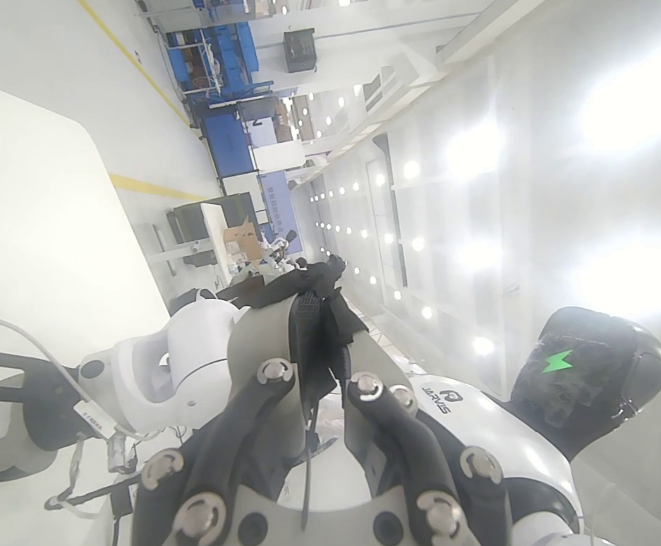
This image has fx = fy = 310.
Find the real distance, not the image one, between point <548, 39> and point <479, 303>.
3.63 m
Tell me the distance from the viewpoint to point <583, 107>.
3.86 m
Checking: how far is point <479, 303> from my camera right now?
5.47 m
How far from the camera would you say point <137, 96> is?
3.70 m
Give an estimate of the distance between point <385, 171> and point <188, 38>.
4.35 m
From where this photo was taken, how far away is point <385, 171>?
7.54 m
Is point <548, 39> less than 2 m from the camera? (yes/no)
no
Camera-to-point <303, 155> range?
7.41 m
